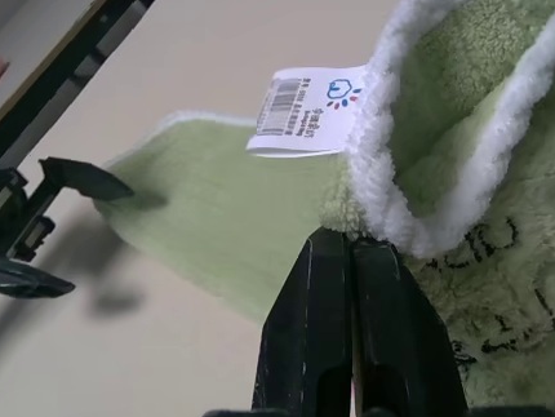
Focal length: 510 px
Which one is more in the foreground, point (345,287) or point (454,169)? Format: JSON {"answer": "point (345,287)"}
Is point (533,195) less than 0.065 m from the camera? Format: JSON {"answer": false}
If you measured straight from point (451,87) to point (454,169) with a ruler, what would you get (m)? Format: JSON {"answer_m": 0.022}
